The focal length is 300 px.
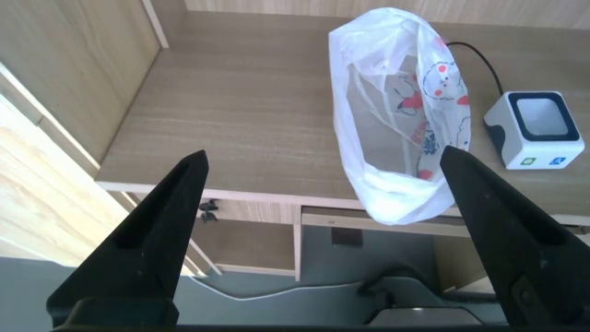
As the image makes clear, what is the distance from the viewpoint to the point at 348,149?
38.0cm

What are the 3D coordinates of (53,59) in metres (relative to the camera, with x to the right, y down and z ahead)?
(-0.303, -0.140, 0.373)

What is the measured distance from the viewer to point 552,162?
456 millimetres

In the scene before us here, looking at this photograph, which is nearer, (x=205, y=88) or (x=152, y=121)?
(x=152, y=121)

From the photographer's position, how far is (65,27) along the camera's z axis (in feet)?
1.273

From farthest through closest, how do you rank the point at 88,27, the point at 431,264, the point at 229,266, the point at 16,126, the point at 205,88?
the point at 431,264 → the point at 229,266 → the point at 205,88 → the point at 88,27 → the point at 16,126

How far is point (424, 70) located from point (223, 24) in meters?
0.441

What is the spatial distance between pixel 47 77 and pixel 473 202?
467mm

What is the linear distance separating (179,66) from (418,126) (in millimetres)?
462

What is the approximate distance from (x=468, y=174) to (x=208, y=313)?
1.079 m

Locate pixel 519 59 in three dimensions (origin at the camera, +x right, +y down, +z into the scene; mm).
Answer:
(466, -232, 619)

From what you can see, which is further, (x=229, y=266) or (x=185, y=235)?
(x=229, y=266)

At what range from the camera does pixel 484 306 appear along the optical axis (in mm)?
1050

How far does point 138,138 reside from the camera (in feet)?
1.616

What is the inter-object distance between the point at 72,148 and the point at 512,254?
0.507 metres

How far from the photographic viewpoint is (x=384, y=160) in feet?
1.561

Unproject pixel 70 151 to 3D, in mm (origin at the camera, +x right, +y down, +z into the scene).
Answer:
(-316, -28, 420)

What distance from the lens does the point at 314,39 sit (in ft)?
2.121

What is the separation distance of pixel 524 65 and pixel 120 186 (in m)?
0.786

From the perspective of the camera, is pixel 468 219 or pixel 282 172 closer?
pixel 468 219

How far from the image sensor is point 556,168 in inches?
18.71

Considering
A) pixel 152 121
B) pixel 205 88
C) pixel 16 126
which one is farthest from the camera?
pixel 205 88

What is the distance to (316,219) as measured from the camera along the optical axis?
1.790 ft
